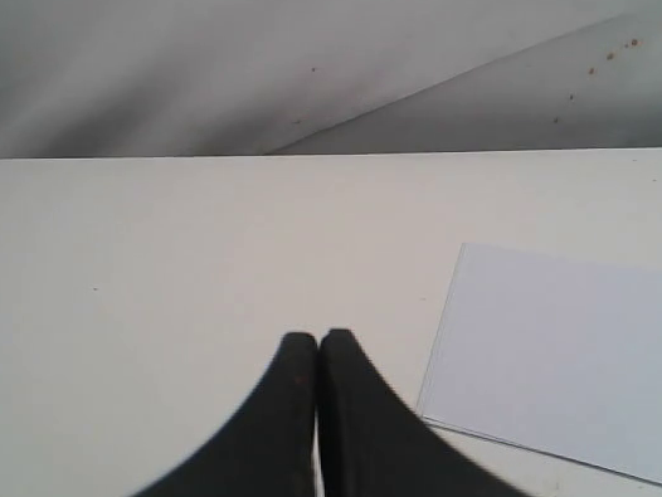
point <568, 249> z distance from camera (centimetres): 54.4
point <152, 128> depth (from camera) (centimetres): 84.1
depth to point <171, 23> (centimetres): 73.4
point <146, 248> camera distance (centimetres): 56.2
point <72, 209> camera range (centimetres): 62.4
